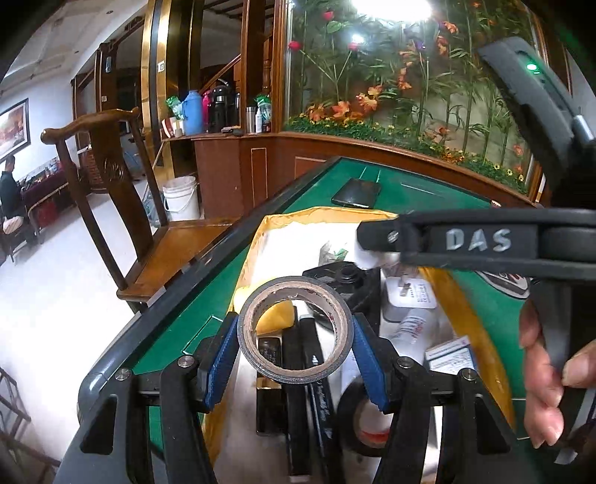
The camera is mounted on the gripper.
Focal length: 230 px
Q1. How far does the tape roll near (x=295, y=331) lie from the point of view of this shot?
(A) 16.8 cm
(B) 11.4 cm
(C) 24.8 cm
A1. (A) 16.8 cm

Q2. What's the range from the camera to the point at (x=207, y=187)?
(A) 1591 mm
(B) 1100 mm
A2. (A) 1591 mm

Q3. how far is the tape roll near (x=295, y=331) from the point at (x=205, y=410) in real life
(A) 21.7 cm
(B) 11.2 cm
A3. (B) 11.2 cm

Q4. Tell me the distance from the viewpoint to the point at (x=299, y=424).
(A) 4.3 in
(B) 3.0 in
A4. (A) 4.3 in

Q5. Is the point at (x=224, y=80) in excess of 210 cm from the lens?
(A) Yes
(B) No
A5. (B) No

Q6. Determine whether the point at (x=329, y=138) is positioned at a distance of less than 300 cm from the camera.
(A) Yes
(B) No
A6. (A) Yes

